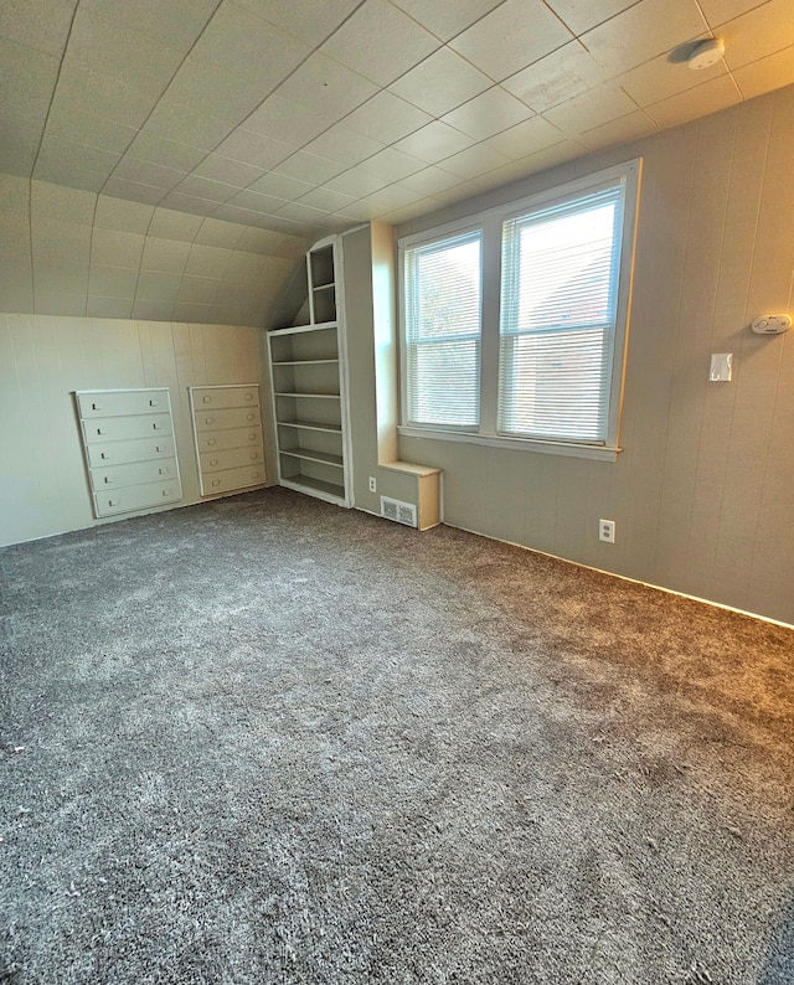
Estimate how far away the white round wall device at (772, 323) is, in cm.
202.1
